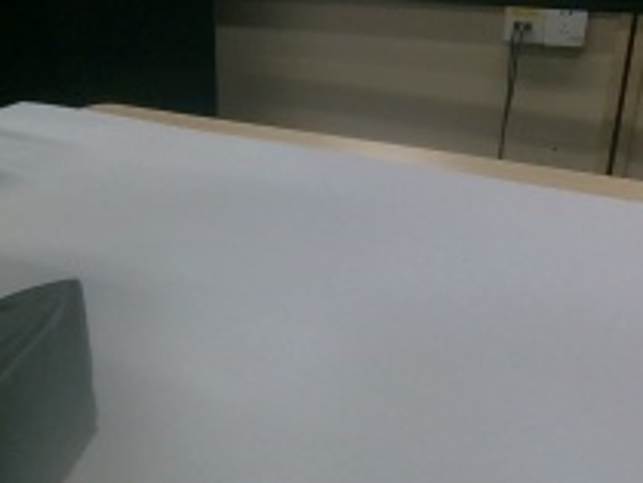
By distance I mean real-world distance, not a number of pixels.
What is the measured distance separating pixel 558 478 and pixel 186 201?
0.30 meters

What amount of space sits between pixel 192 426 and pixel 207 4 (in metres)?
1.33

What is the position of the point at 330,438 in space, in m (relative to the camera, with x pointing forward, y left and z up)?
(0.233, -0.003, -0.069)

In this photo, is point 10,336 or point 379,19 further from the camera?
point 379,19

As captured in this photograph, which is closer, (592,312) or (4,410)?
(4,410)

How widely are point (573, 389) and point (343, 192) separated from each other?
227 mm

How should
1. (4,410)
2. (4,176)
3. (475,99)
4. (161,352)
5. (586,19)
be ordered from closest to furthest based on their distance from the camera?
(4,410), (161,352), (4,176), (586,19), (475,99)

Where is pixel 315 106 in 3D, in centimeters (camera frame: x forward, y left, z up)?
(172.6, 1.3, 34.6)

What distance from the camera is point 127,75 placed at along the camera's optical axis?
1343 millimetres

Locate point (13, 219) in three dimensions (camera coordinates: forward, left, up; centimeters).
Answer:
(42.3, 19.1, 1.3)

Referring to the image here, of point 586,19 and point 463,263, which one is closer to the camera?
point 463,263

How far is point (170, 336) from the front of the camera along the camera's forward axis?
29.4cm

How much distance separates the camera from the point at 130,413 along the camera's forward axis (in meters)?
0.25

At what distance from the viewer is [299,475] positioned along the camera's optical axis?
218 mm

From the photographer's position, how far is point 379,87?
63.86 inches

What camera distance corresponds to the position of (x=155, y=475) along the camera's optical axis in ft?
0.72

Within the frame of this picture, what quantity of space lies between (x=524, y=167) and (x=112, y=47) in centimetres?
98.5

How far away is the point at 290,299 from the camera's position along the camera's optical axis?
12.58 inches

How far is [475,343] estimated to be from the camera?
0.28 metres

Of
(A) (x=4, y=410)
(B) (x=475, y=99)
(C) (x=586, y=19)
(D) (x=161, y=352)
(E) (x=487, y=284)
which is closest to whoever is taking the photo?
(A) (x=4, y=410)

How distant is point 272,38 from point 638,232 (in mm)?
1458

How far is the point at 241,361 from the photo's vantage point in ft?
0.91

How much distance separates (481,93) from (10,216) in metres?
1.25
